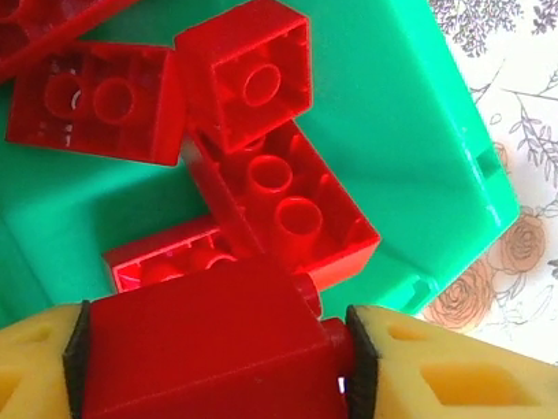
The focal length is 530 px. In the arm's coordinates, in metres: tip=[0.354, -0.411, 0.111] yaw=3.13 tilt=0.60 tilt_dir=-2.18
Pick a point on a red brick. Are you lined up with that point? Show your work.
Red brick: pixel (205, 385)
Where the gripper would land if it went straight down: (220, 334)
Error right in the picture: about -0.009 m
Error up in the picture: about 0.000 m
Picture right, in the arm's axes = (cos(yaw), sin(yaw)) = (cos(3.13), sin(3.13)) = (-1.000, 0.012)
Picture up, in the arm's axes = (-sin(yaw), cos(yaw)) = (-0.012, -1.000)
Move = error right * picture right + error up * picture up = -0.009 * (-1.000, 0.012) + 0.000 * (-0.012, -1.000) = (0.009, 0.000) m
Target = tip + move = (0.354, -0.411) + (0.009, 0.000) = (0.363, -0.411) m
Distance to move = sqrt(0.009^2 + 0.000^2) = 0.009 m
Lined up (within 0.02 m)? 0.009 < 0.02, so yes
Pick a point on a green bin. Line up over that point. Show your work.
Green bin: pixel (424, 138)
Where the gripper would land if it went straight down: (220, 334)
Error right in the picture: about 0.065 m
Error up in the picture: about 0.036 m
Picture right, in the arm's axes = (cos(yaw), sin(yaw)) = (cos(3.13), sin(3.13)) = (-1.000, 0.012)
Picture up, in the arm's axes = (-sin(yaw), cos(yaw)) = (-0.012, -1.000)
Move = error right * picture right + error up * picture up = 0.065 * (-1.000, 0.012) + 0.036 * (-0.012, -1.000) = (-0.065, -0.035) m
Target = tip + move = (0.354, -0.411) + (-0.065, -0.035) = (0.289, -0.446) m
Distance to move = sqrt((-0.065)^2 + (-0.035)^2) = 0.074 m
Already lined up (within 0.02 m)? 0.074 >= 0.02, so no
